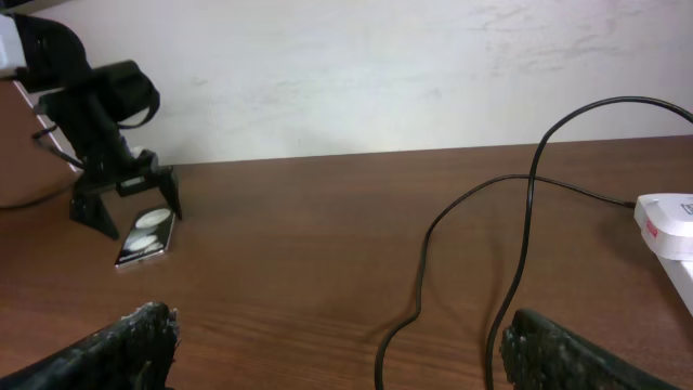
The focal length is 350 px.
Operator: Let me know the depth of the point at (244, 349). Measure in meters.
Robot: roughly 0.315 meters
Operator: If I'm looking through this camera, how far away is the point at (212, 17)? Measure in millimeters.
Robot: roughly 613 millimeters
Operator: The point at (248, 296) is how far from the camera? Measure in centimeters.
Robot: roughly 37.6 centimeters
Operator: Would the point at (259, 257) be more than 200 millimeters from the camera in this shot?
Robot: yep
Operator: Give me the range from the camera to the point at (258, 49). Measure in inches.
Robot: roughly 24.3 inches
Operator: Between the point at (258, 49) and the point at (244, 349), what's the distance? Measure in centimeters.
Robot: roughly 50.2 centimeters
